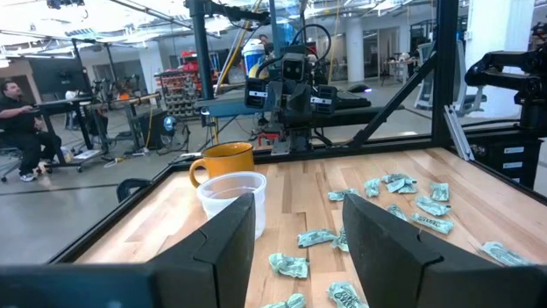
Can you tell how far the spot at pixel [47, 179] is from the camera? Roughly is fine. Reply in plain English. Estimated at 3.0 m.
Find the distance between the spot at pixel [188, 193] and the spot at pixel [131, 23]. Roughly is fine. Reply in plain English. approx 3.7 m
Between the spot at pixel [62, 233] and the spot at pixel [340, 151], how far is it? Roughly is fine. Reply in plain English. 2.3 m or so.
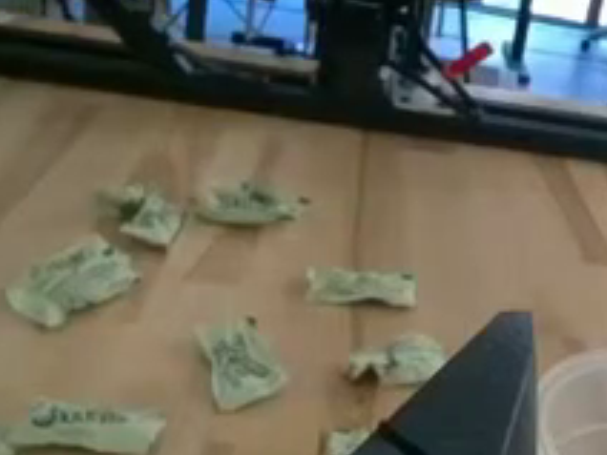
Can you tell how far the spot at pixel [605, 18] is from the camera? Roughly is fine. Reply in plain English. Estimated at 4.4 m.
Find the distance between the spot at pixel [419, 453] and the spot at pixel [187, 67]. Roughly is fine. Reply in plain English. approx 0.7 m
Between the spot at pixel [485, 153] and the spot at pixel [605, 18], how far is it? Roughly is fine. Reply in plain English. 4.0 m or so.
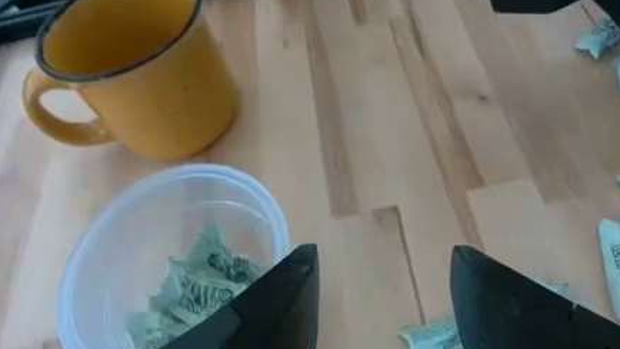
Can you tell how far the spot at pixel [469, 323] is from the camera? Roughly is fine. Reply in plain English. Estimated at 0.1 m.
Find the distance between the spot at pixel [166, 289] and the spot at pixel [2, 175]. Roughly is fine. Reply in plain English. approx 0.2 m
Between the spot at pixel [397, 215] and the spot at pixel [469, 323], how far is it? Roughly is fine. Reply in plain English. 0.2 m or so.
